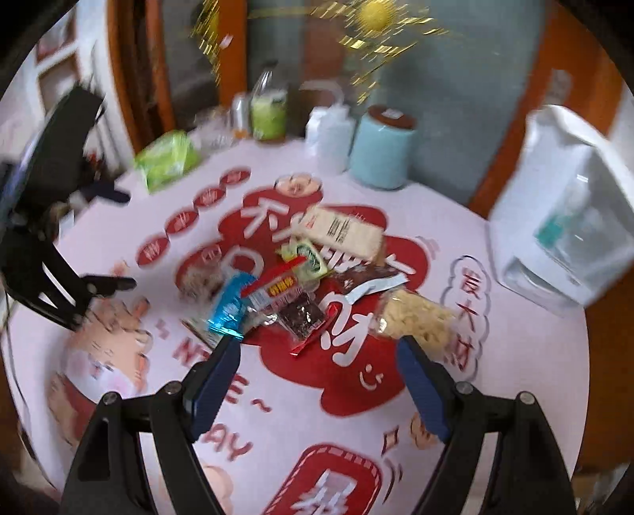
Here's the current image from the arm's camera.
So how far away from us is the pink printed desk at (495, 376) in this picture in cm? Number only.
=> 23.9
Which is farther out, the point at (470, 219) or the point at (373, 244)?
=> point at (470, 219)
Of the two, the point at (484, 374) and the point at (344, 94), which one is farther back?
=> point at (344, 94)
